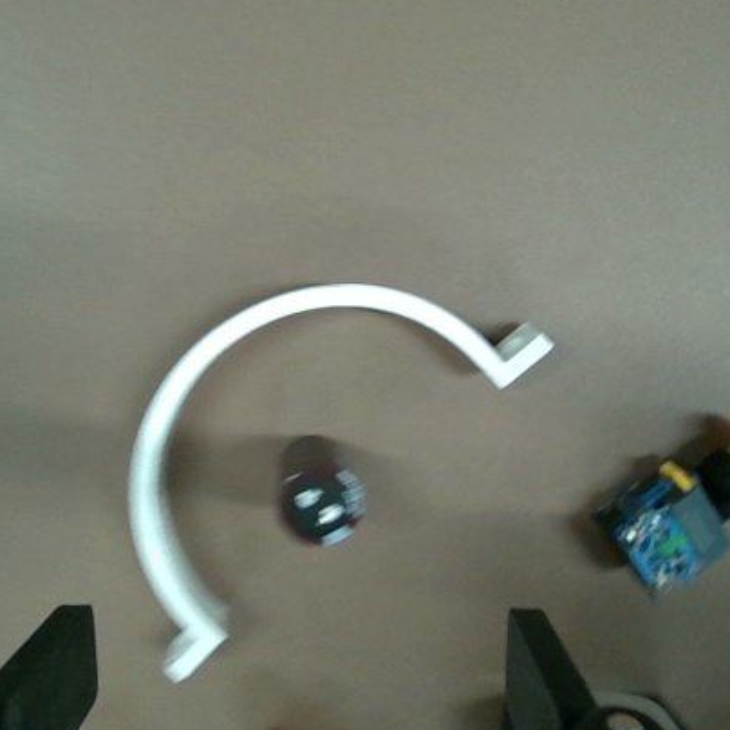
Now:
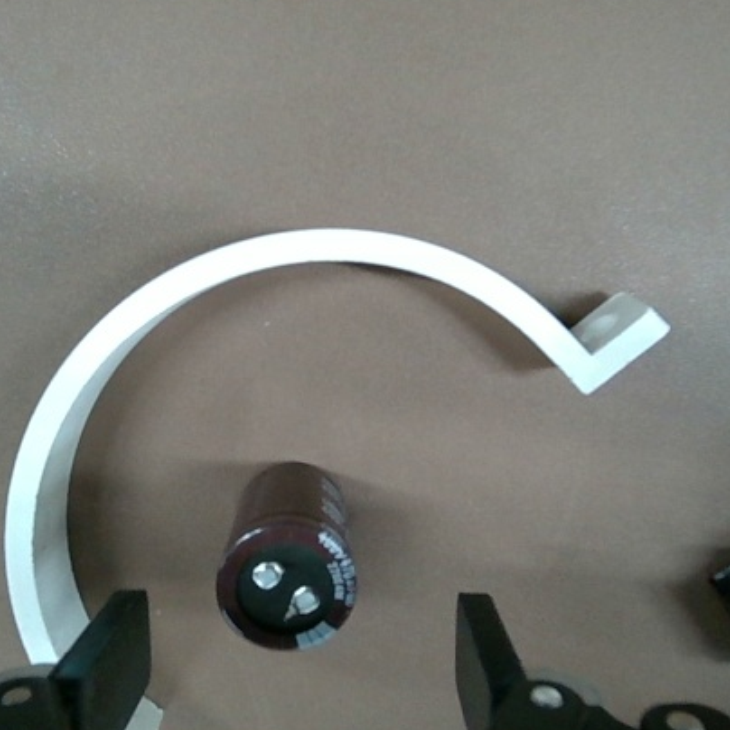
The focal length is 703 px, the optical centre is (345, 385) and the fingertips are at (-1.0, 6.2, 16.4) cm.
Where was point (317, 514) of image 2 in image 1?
[331, 470]
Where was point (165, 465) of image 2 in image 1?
[231, 437]
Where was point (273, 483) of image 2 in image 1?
[302, 449]
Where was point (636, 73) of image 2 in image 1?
[534, 183]
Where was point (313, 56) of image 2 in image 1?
[325, 176]
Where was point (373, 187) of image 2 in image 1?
[365, 257]
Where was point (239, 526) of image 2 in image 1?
[280, 478]
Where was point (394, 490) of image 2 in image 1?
[381, 454]
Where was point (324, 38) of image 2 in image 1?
[332, 164]
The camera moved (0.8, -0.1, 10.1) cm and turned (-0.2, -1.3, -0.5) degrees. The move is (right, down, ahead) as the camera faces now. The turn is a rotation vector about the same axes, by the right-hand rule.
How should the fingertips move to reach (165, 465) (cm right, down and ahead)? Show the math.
In image 1: (231, 437)
Lens distortion: small
With the camera's turn undone = (231, 437) rotated by (0.2, 1.3, 0.5) degrees = (247, 433)
Disparity in x = 247 - 165 = 82 px
Pixels from centre = 247 - 345 = -98 px
Depth = (focal length * move right - pixels from centre * move ahead) / disparity = (703 * 0.8 - (-98) * 10.1) / 82 = (562.4 - (-989.8)) / 82 = 1552.2 / 82 = 18.9 cm
Right of the camera = (x - centre x) * depth / focal length = (165 - 345) * 18.9 / 703 = -4.8 cm
Down from the camera = (y - centre y) * depth / focal length = (465 - 385) * 18.9 / 703 = 2.2 cm
From the fingertips = (right, down, depth) - fingertips = (-4.8, 2.2, 18.9) - (-1.0, 6.2, 16.4) = (-3.8, -4.0, 2.5) cm
Between the fingers? no
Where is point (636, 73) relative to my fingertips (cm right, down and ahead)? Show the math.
In image 1: (534, 183)
Lens distortion: small
With the camera's turn undone = (534, 183) rotated by (0.2, 1.3, 0.5) degrees = (553, 181)
Disparity in y = 181 - 73 = 108 px
Pixels from centre = 181 - 385 = -204 px
Depth = (focal length * move down - pixels from centre * move ahead) / disparity = (703 * (-0.1) - (-204) * 10.1) / 108 = (-70.3 - (-2060.4)) / 108 = 1990.1 / 108 = 18.4 cm
Right of the camera: about 7.7 cm
Down from the camera: about -8.3 cm
From the fingertips = (right, down, depth) - fingertips = (7.7, -8.3, 18.4) - (-1.0, 6.2, 16.4) = (8.7, -14.5, 2.0) cm
Between the fingers? no
